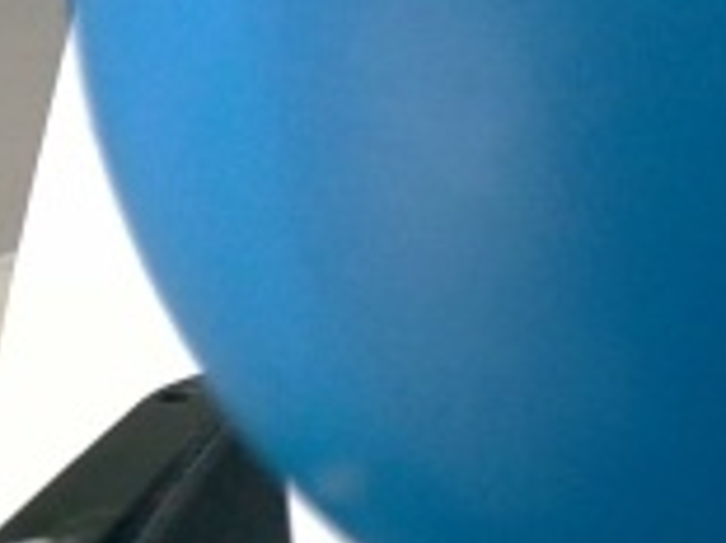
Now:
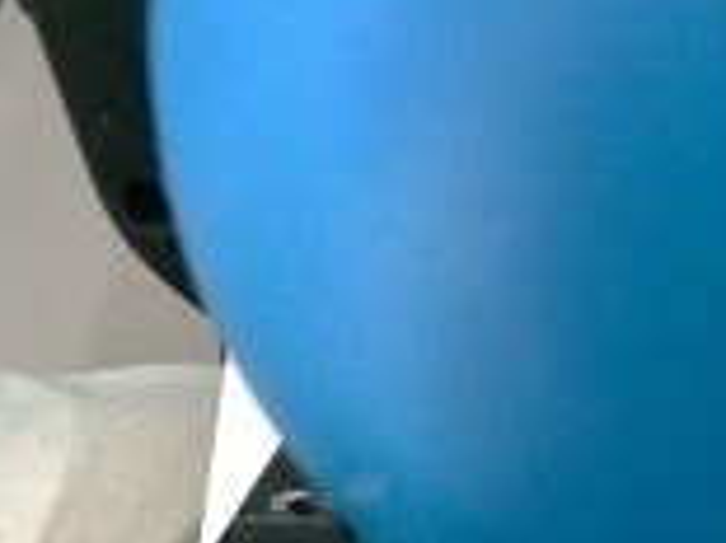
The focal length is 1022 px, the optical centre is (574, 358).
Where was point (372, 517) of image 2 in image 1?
on the gripper
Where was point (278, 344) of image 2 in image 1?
moved
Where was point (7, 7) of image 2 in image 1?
out of view
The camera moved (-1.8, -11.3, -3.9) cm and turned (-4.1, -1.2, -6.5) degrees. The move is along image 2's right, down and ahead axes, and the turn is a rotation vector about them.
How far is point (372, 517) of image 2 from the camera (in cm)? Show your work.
In image 1: it moves with the camera, so can't triangulate
Depth ≈ 5.7 cm
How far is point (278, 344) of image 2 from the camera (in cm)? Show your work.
In image 1: it moved, so can't triangulate
Depth ≈ 5.3 cm
